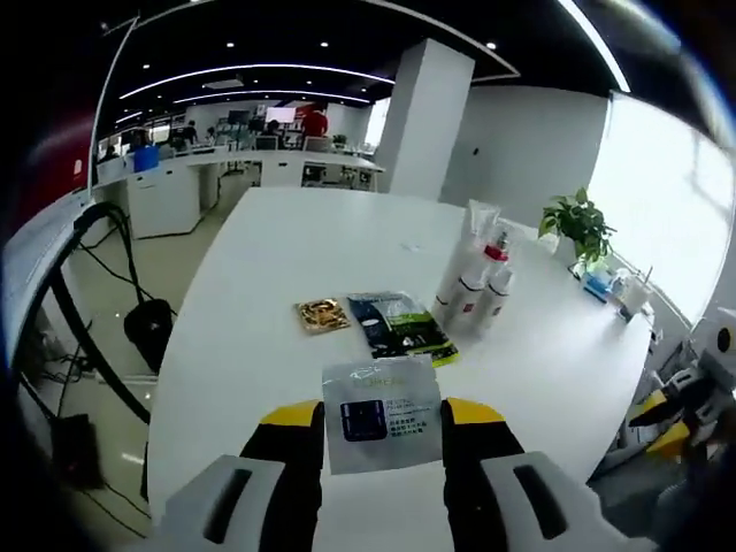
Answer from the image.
Query: Which is the far one, the red-capped bottle at pixel column 495, row 253 or the spot at pixel column 351, row 437?
Result: the red-capped bottle at pixel column 495, row 253
Query: please estimate depth for the gold sachet at pixel column 321, row 314
In millimeters, please.
Result: 311 mm
Query: Distance between the spot at pixel column 271, row 174 and the potted plant at pixel column 575, row 223 please
In millimeters, please.
Result: 2150 mm
Query: How much depth separates the white bench at pixel column 288, row 254 from the potted plant at pixel column 575, row 223 in millimeters?
Result: 355 mm
Query: Along the viewing direction, how far away is the flat silvery sachet at pixel column 381, row 397 in millimeters?
Result: 108 mm
Query: Which is the more faraway one, the white tube at pixel column 472, row 262 or the spot at pixel column 271, row 174?
Result: the spot at pixel column 271, row 174
Query: How far into the scene is the dark green-printed sachet at pixel column 403, row 328, counting from the camera in millimeters?
Result: 317 mm
